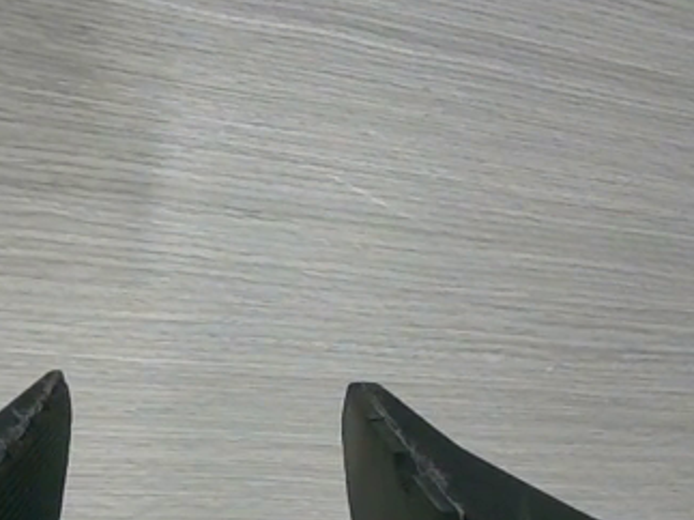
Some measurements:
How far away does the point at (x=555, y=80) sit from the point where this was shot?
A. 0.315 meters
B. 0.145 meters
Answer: A. 0.315 meters
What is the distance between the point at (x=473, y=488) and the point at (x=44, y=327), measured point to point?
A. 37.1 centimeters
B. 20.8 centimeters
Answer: B. 20.8 centimeters
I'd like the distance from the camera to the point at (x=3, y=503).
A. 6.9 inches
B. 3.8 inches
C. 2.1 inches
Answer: B. 3.8 inches
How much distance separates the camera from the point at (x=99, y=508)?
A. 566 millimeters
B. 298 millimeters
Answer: B. 298 millimeters
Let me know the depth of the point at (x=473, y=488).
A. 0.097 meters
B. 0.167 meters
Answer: A. 0.097 meters
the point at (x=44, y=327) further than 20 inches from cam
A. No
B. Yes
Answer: A. No
